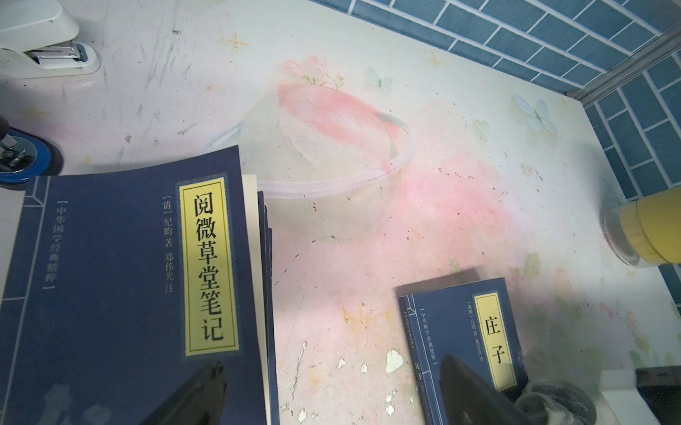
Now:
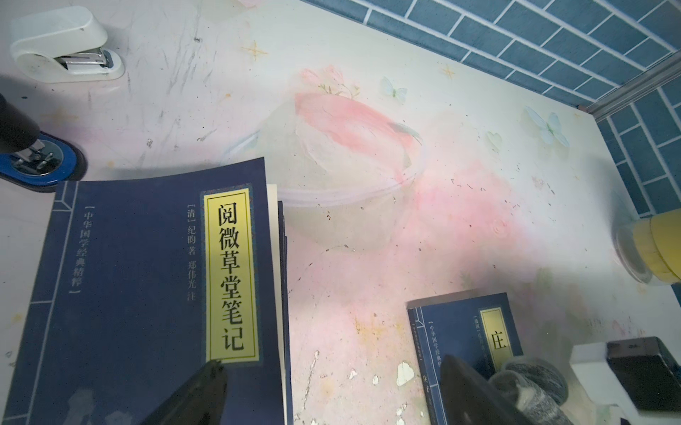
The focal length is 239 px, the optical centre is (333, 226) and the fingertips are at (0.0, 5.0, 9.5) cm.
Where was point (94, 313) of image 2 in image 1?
[69, 308]
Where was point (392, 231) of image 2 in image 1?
[380, 221]
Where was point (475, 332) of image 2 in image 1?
[468, 318]
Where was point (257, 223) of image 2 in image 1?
[233, 212]
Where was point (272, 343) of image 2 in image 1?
[252, 332]
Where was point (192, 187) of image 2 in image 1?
[167, 178]
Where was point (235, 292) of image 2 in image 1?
[213, 282]
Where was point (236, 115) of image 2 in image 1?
[218, 108]
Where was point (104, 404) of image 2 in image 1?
[81, 399]
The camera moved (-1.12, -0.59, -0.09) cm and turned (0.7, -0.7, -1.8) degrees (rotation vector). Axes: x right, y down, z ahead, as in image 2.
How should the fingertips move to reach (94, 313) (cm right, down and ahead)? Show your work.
Match in image 1: (69, 308)
Lens distortion: small
Without the rotation = (69, 308) rotated by (-0.7, 0.7, 1.8) degrees = (72, 302)
Shift in x = 72 - 94 = -22 px
Pixels from centre = 72 - 333 = -261 px
Depth = (focal length × move right - pixels from centre × move ahead) / shift = (239 × (-1.12) - (-261) × (-0.09)) / (-22) = (-267.68 - 23.49) / (-22) = -291.17 / (-22) = 13.2 cm
Right of the camera ≈ -13.3 cm
Down from the camera ≈ 4.5 cm
Offset = (right, down, depth) - fingertips = (-13.3, 4.5, 13.2) - (0.0, 5.0, 9.5) = (-13.3, -0.5, 3.7) cm
Between the fingers? no
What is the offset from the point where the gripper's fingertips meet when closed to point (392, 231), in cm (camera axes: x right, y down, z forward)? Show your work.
Match in image 1: (380, 221)
Lens distortion: small
Without the rotation = (380, 221) rotated by (-0.7, 0.7, 1.8) degrees = (383, 225)
Shift in x = 383 - 392 = -9 px, too small to triangulate
Depth by eye ≈ 26.8 cm
Right of the camera = (x - centre x) × depth / focal length = (392 - 333) × 26.8 / 239 = 6.6 cm
Down from the camera = (y - centre y) × depth / focal length = (231 - 226) × 26.8 / 239 = 0.6 cm
Offset = (right, down, depth) - fingertips = (6.6, 0.6, 26.8) - (0.0, 5.0, 9.5) = (6.6, -4.4, 17.3) cm
Between the fingers? no
